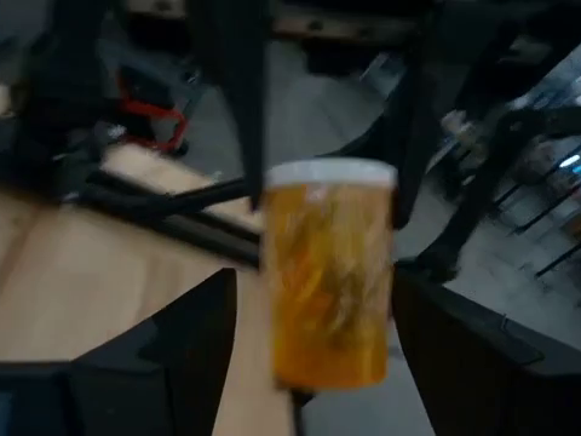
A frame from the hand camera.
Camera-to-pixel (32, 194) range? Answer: 468 mm
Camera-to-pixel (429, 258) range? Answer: 649 mm
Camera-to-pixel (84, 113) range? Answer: 439 mm
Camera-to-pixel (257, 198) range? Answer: 135 mm
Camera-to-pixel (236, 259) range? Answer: 608 mm
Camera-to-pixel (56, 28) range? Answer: 398 mm
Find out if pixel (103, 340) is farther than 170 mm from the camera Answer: yes
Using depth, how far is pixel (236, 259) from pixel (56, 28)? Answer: 370 mm
